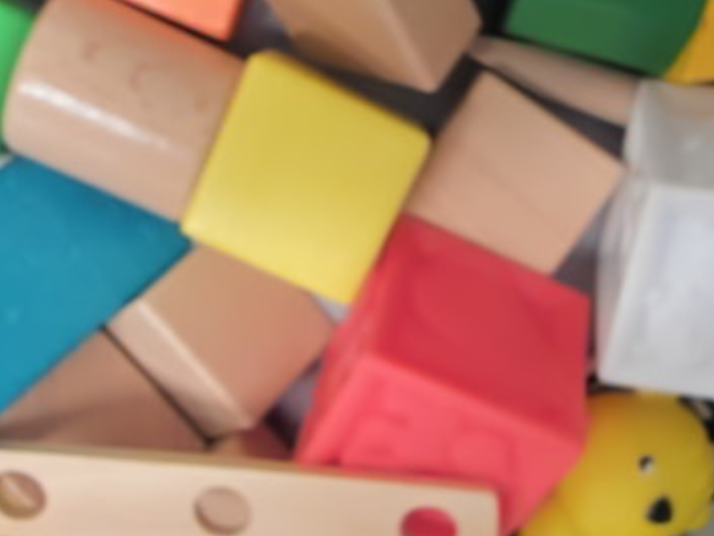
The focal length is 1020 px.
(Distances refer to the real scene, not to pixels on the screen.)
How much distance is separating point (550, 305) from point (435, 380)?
0.159 feet

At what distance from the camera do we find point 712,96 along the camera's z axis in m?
0.25

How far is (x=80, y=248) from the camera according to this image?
0.864 feet

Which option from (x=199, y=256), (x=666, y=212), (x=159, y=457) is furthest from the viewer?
(x=199, y=256)

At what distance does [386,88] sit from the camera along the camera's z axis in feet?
0.90

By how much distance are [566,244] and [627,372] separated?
0.04 m

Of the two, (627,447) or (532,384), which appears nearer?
(532,384)

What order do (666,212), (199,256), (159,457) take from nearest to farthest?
1. (666,212)
2. (159,457)
3. (199,256)

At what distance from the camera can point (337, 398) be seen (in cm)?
22.7

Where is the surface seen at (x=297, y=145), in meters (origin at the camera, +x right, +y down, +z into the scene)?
(-0.013, -0.028, 0.234)

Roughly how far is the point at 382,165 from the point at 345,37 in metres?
0.03

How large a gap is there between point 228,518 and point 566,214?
11.3cm

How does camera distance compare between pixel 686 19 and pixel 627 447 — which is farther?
pixel 627 447

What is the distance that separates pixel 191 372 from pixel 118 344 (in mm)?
25

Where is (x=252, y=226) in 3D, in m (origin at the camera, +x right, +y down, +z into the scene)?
(-0.024, -0.010, 0.239)

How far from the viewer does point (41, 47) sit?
0.765 feet

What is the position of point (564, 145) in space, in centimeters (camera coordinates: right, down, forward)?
(5.1, -3.0, 25.0)

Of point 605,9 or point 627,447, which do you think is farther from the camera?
point 627,447

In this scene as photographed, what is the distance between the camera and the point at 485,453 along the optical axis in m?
0.23

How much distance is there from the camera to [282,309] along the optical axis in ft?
0.91

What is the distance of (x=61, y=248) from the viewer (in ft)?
0.86

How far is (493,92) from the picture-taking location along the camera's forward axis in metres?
0.25

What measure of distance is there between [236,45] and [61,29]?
1.98 inches
